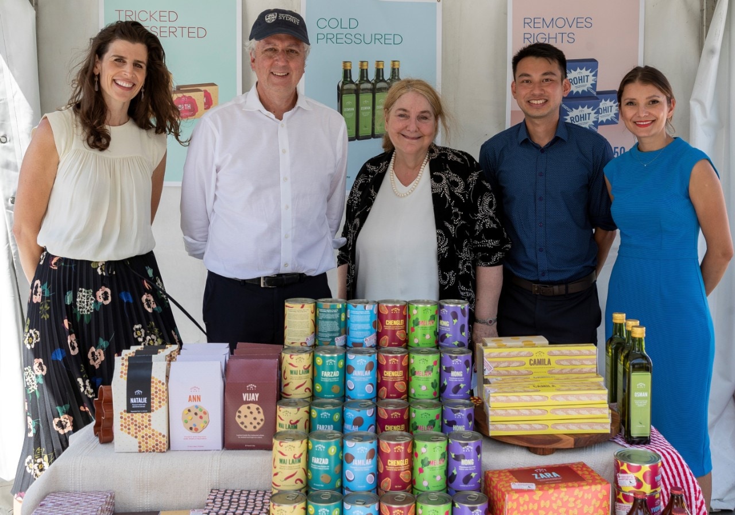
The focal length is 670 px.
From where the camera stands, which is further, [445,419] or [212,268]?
[212,268]

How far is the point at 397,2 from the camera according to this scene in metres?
3.32

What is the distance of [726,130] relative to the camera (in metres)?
3.28

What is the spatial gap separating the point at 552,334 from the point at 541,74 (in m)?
1.11

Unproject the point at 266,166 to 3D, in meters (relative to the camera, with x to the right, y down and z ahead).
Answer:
(-0.40, -0.36, 2.64)

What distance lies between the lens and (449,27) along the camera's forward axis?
11.0 feet

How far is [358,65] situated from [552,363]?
2067mm

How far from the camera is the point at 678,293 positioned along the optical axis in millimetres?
2559

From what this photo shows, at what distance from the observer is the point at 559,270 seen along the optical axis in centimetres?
285

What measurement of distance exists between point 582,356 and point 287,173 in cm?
138

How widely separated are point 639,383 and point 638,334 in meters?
0.12

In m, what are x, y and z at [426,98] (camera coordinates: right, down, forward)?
(0.24, -0.64, 2.71)

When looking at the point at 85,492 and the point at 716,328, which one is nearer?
the point at 85,492

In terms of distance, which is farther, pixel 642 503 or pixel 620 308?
pixel 620 308

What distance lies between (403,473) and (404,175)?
1.56 meters

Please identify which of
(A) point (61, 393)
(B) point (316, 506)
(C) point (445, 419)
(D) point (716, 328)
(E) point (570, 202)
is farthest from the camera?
(D) point (716, 328)

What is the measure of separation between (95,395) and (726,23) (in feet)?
10.6

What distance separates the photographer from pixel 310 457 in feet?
4.77

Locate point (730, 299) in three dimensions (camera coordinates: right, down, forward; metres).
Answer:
(1.79, 0.21, 3.31)

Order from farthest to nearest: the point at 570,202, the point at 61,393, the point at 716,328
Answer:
the point at 716,328 > the point at 570,202 > the point at 61,393

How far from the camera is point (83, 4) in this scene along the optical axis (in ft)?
10.4

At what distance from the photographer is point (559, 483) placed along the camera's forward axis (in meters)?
1.45

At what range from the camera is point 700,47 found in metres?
3.32
